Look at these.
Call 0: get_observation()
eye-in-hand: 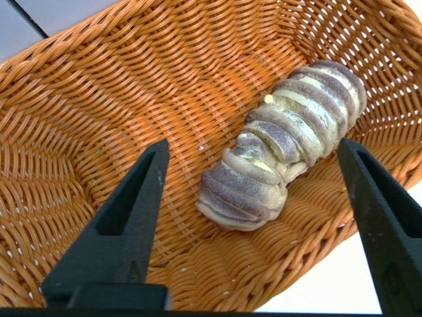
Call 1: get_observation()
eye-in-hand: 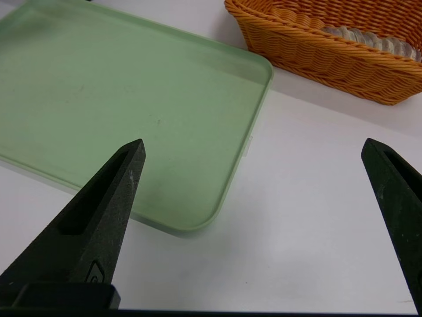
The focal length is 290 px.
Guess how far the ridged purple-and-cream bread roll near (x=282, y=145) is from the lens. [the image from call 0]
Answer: 19.2 cm, roughly.
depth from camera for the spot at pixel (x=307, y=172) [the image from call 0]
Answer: Somewhere near 23.8 cm.
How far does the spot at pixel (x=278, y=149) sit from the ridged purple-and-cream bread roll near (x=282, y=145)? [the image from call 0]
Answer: Straight line: 0.4 cm.
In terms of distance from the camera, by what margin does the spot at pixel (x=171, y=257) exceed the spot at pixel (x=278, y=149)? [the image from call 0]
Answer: That's about 4.0 cm.
